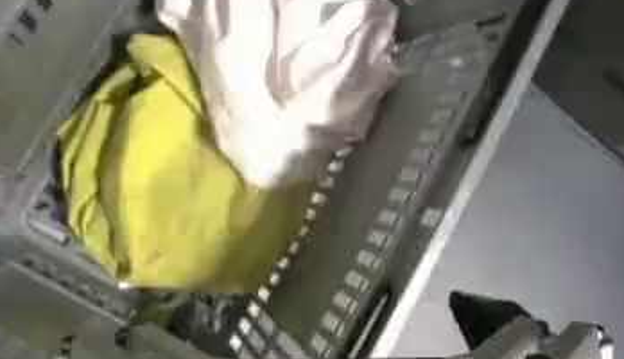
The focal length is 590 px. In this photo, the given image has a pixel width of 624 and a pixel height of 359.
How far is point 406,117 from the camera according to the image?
1.495ft

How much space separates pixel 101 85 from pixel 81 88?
0.056 feet

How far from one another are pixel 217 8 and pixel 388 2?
14.3 cm

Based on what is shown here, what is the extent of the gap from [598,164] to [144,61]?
489mm

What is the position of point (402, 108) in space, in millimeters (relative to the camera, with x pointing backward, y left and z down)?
(-468, -71, -56)

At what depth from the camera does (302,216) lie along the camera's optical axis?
20.26 inches

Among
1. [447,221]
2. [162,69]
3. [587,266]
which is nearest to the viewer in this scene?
[447,221]

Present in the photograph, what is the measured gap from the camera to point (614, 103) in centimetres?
57.9

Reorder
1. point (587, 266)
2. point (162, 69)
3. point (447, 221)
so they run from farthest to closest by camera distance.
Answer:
point (587, 266) > point (162, 69) > point (447, 221)

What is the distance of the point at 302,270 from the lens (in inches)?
19.30

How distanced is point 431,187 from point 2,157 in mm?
313

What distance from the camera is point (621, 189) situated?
65.9 centimetres

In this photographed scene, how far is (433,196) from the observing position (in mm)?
366

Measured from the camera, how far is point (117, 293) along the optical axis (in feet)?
1.731

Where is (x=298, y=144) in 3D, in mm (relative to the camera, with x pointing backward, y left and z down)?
(-499, 11, -30)

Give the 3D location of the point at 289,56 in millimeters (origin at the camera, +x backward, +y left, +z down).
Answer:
(-471, 18, -98)

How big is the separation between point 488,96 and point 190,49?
24.5 cm

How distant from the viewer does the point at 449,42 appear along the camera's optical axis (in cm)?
45.7

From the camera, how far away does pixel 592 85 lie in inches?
22.73

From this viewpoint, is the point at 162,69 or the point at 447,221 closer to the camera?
the point at 447,221

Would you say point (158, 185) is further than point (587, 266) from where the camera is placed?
No

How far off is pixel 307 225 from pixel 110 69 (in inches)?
8.82

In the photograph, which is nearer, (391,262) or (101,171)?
(391,262)
